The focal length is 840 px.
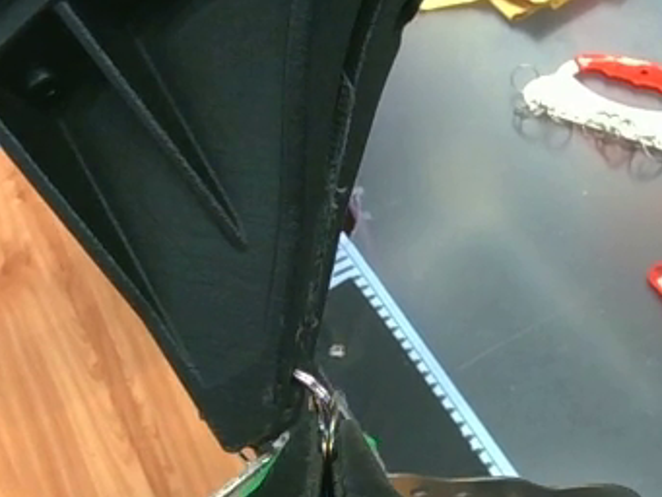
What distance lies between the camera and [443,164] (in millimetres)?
673

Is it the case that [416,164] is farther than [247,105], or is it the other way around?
[416,164]

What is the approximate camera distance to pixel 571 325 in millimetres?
553

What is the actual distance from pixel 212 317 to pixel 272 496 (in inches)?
1.78

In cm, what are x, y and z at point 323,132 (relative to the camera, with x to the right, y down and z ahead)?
(-0.1, -1.8, 13.6)

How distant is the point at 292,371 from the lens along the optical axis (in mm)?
143

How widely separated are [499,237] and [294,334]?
491mm

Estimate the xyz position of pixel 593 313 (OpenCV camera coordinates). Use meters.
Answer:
(0.175, 0.044, 0.557)

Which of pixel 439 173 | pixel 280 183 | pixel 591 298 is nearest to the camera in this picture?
pixel 280 183

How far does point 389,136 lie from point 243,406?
0.577 m

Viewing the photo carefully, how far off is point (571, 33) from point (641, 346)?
0.335 m

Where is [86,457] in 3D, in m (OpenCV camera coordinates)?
(-0.163, 0.139, 0.546)

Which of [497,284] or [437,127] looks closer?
[497,284]

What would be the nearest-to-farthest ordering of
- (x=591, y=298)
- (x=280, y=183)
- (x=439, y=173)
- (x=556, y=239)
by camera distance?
(x=280, y=183) < (x=591, y=298) < (x=556, y=239) < (x=439, y=173)

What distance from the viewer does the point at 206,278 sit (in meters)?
0.143

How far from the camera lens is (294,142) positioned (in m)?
0.132

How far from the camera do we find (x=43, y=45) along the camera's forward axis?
140 mm

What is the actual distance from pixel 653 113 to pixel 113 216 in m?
0.597

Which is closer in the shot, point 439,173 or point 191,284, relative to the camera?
point 191,284

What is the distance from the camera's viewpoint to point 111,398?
57.5 centimetres

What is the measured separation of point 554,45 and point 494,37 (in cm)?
5.4

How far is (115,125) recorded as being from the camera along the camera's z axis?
14.8cm

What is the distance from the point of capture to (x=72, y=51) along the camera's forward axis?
144 mm
